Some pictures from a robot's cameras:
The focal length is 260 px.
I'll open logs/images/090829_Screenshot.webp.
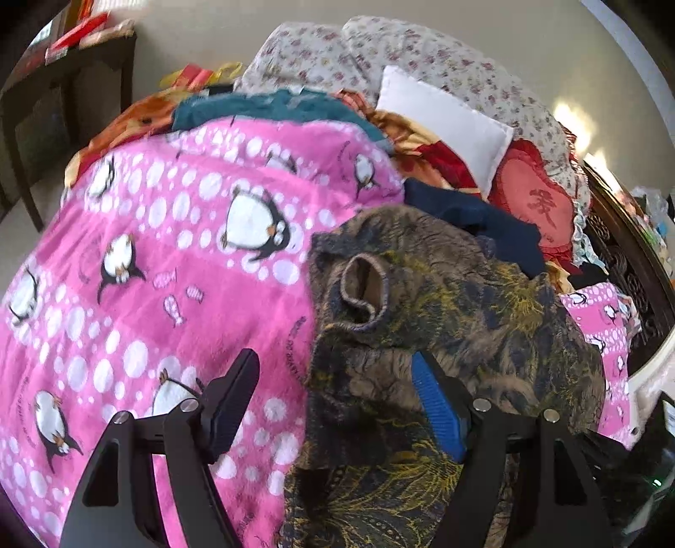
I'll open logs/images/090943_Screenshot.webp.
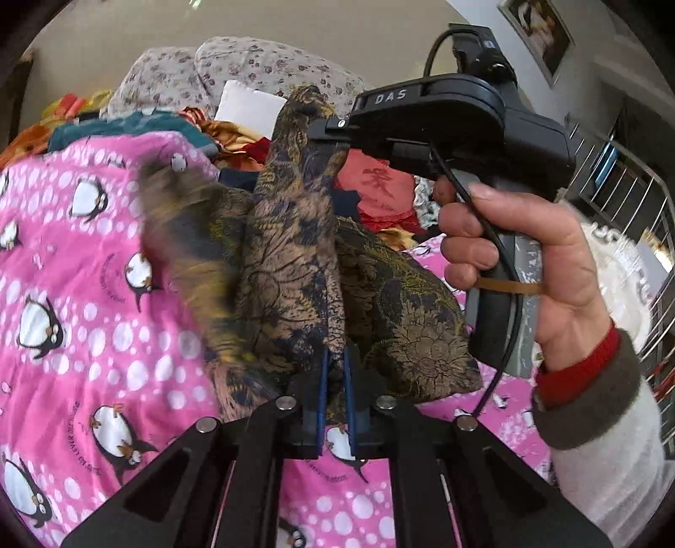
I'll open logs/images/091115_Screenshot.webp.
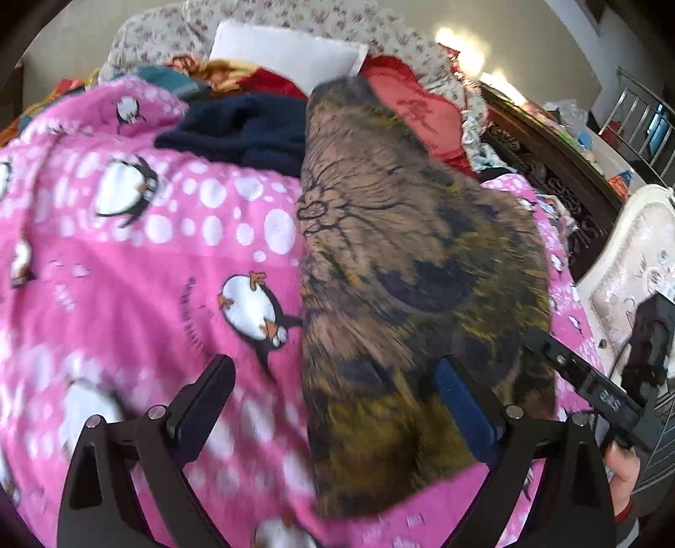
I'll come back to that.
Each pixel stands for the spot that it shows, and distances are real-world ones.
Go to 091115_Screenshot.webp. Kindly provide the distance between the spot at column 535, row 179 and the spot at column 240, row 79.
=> 100.8 cm
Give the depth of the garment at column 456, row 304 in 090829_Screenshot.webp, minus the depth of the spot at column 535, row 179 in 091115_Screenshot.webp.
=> -52.6 cm
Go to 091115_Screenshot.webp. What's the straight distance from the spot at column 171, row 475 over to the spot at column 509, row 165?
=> 120.4 cm
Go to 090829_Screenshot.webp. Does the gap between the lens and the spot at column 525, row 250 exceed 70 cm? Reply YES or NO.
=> NO
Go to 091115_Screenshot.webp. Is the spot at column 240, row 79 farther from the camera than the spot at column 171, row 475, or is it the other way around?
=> the spot at column 240, row 79
